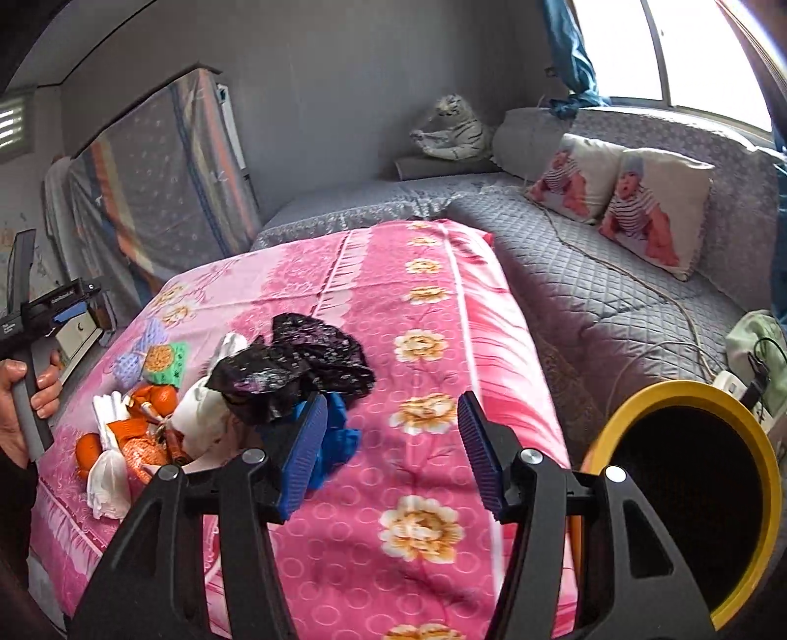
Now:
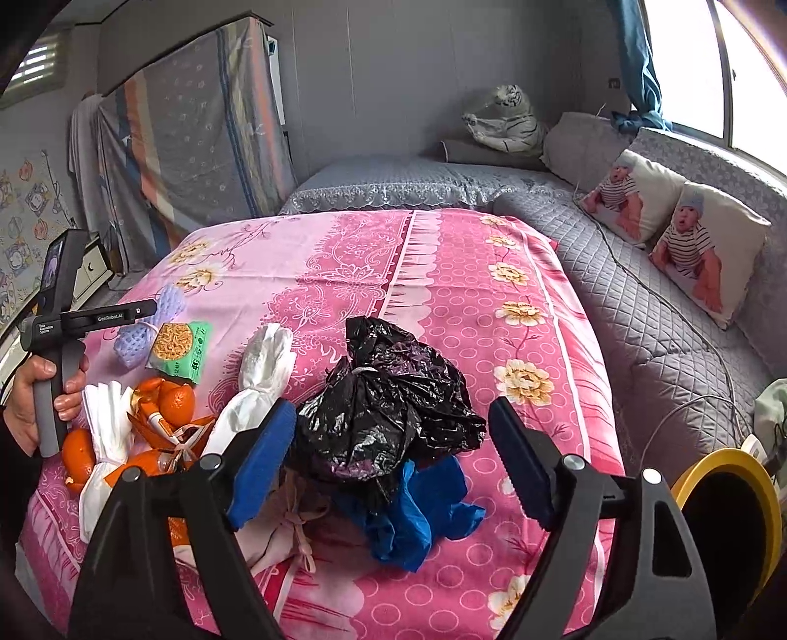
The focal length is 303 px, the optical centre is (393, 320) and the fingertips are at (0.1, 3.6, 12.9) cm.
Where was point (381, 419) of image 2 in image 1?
[275, 365]
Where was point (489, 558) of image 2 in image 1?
[379, 479]
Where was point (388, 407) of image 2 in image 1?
[285, 360]
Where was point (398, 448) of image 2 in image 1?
[284, 381]
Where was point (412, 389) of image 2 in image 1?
[311, 353]
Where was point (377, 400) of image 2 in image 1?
[275, 356]
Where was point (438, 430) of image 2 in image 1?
[330, 379]
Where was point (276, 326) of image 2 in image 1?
[233, 335]
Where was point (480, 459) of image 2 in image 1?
[375, 404]
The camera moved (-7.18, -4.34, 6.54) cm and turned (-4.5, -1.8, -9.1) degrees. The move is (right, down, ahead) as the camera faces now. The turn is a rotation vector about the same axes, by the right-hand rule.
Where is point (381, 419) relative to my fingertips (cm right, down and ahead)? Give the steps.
Same point in image 1: (275, 365)
Lens distortion: too large to triangulate
Depth by eye ~ 13.3 cm
Right of the camera ~ -0.6 cm
Down from the camera ~ 4.5 cm
From the fingertips = (right, down, depth) - fingertips = (-0.6, 4.5, 13.3) - (0.1, 3.6, 12.9) = (-0.7, 0.9, 0.4) cm
Would closing now pinch that exact spot? yes
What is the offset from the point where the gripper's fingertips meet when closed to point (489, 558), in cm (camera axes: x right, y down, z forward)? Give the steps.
Same point in image 1: (379, 479)
Lens distortion: too large to triangulate
Depth by eye ~ 12.2 cm
Right of the camera ~ 5.3 cm
Down from the camera ~ 13.1 cm
From the fingertips = (right, down, depth) - fingertips = (5.3, 13.1, 12.2) - (0.1, 3.6, 12.9) = (5.2, 9.5, -0.7) cm
Would closing now pinch that exact spot? no
